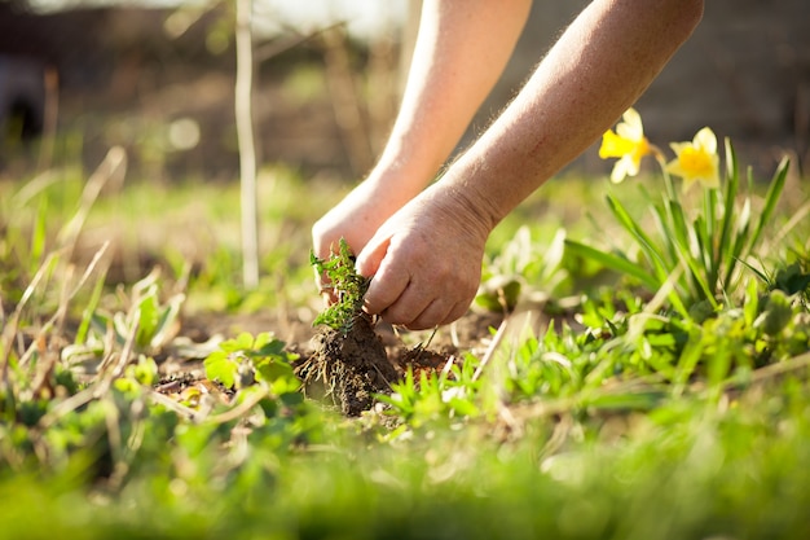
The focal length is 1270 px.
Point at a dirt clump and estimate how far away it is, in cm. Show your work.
Position in the image: (348, 367)
Edges: (298, 376), (388, 360)
Size in the image = √((388 - 298)² + (376 - 360)²) = 91 px
Physical size ≈ 7.2 cm
Distance = focal length · physical size / size in the image = 1270 · 7.2 / 91 = 100.5 cm
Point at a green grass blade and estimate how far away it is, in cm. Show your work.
Position in the image: (613, 263)
Edges: (566, 241), (660, 284)
Size in the image = √((660 - 566)² + (284 - 241)²) = 103 px
Physical size ≈ 8.9 cm
Distance = focal length · physical size / size in the image = 1270 · 8.9 / 103 = 109.7 cm
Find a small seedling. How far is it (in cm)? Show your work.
Position in the image: (342, 289)
Edges: (340, 238), (344, 334)
Size in the image = √((344 - 340)² + (334 - 238)²) = 96 px
Physical size ≈ 7.4 cm
Distance = focal length · physical size / size in the image = 1270 · 7.4 / 96 = 97.9 cm
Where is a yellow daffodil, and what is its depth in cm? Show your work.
Position in the image: (625, 146)
Edges: (617, 183), (633, 109)
Size in the image = √((633 - 617)² + (183 - 109)²) = 76 px
Physical size ≈ 6.6 cm
Distance = focal length · physical size / size in the image = 1270 · 6.6 / 76 = 110.3 cm
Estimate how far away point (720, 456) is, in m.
0.73
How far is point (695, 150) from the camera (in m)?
1.07
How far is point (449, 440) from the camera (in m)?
0.82
